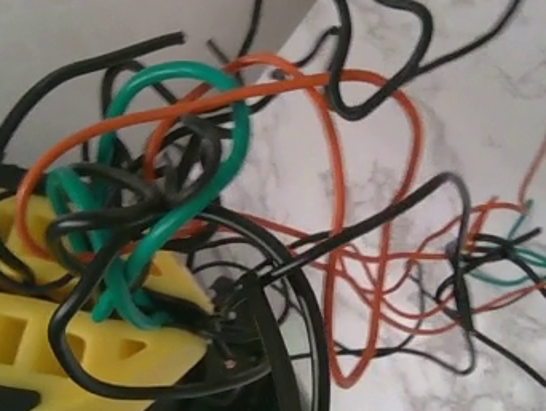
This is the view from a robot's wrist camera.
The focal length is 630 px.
### Please report the distance between the lens and the spot at pixel (219,322).
(a) 4 centimetres
(b) 15 centimetres
(c) 2 centimetres
(d) 8 centimetres
b

### Give the 3D distance separating the spot at pixel (519,103) and the spot at pixel (474,96).
(a) 2 centimetres
(b) 1 centimetre
(c) 4 centimetres
c

### hey which is further back, the spot at pixel (233,23) or the spot at pixel (492,279)
(a) the spot at pixel (492,279)
(b) the spot at pixel (233,23)
b

### How far back from the lens is the spot at pixel (347,277)?
(a) 91 centimetres
(b) 44 centimetres
b

### Depth of the spot at pixel (519,103) from the viewer?
(a) 23 centimetres
(b) 40 centimetres
b

